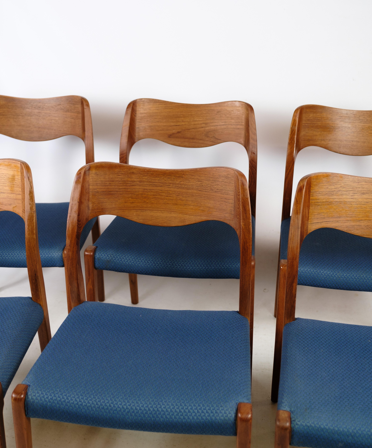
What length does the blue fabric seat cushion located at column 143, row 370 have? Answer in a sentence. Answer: Measured along its longest side, the blue fabric seat cushion located at column 143, row 370 is about 0.46 m.
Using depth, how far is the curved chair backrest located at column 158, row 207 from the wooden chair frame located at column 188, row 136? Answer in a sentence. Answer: The 3D distance between the curved chair backrest located at column 158, row 207 and the wooden chair frame located at column 188, row 136 comes to 0.56 m.
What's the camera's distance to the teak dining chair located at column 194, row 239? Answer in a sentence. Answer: The teak dining chair located at column 194, row 239 lies at roughly 1.73 m from the camera.
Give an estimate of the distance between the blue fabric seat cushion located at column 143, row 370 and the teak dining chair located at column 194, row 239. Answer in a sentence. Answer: The segment joining the blue fabric seat cushion located at column 143, row 370 and the teak dining chair located at column 194, row 239 has a length of 0.52 m.
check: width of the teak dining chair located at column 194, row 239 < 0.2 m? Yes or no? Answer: no
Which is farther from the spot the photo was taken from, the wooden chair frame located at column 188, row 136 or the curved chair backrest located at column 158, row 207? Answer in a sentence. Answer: Ranking the wooden chair frame located at column 188, row 136 and the curved chair backrest located at column 158, row 207 by depth, the farther comes out as the wooden chair frame.
